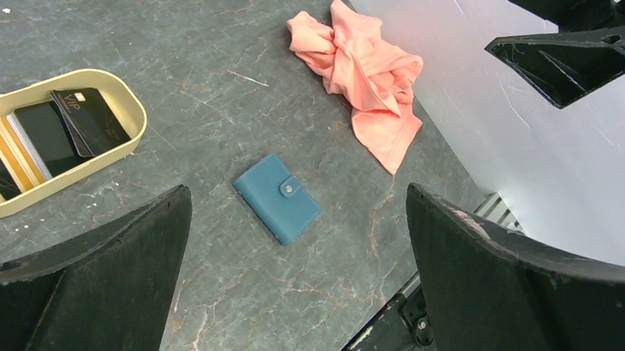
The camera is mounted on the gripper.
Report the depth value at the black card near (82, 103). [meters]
Somewhere near 0.410 m.
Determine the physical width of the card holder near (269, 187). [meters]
0.073 m, roughly.
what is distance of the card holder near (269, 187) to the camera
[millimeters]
I'd estimate 475 mm.
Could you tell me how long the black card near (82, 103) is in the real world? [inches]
Around 3.2 in long.
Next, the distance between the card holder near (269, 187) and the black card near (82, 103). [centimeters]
Just about 23.6 cm.
